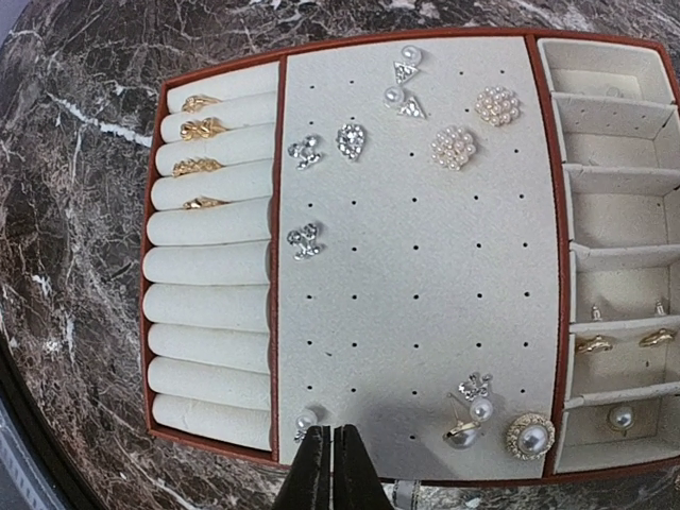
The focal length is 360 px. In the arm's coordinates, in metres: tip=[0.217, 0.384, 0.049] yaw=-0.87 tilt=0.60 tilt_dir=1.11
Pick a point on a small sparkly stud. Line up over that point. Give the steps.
Small sparkly stud: pixel (496, 105)
Where the gripper would land: (342, 425)
Error right in the image: about 0.051 m
Error up in the image: about 0.097 m
Image right, in the arm's axes = (cos(yaw), sin(yaw)) = (cos(-0.87), sin(-0.87)) = (0.645, -0.764)
Image up, in the arm's axes = (-sin(yaw), cos(yaw)) = (0.764, 0.645)
Move = error right * image right + error up * image up = 0.051 * (0.645, -0.764) + 0.097 * (0.764, 0.645) = (0.107, 0.024) m
Target = tip + move = (0.217, 0.384) + (0.107, 0.024) = (0.324, 0.408) m
Length of the move = sqrt(0.107^2 + 0.024^2) = 0.110 m
Lined up before the move (within 0.02 m)? 0.110 >= 0.02, so no
